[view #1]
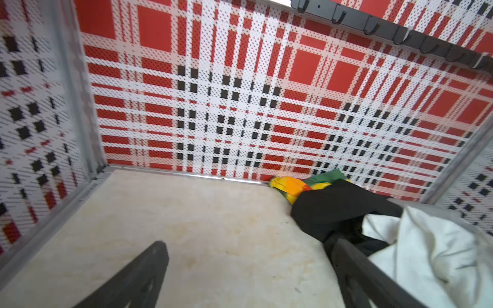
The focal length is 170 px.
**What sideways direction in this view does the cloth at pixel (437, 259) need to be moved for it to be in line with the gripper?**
left

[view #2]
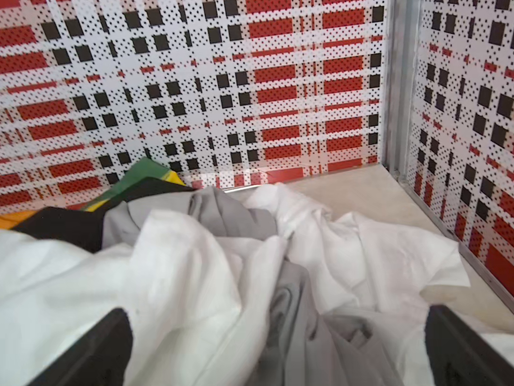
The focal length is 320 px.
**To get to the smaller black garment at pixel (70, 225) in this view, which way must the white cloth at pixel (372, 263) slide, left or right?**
left

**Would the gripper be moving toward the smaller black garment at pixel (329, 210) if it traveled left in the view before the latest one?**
no

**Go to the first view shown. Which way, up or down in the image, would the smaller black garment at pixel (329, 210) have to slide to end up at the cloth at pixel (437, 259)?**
down

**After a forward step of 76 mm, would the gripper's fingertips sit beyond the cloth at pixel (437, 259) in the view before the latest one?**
no

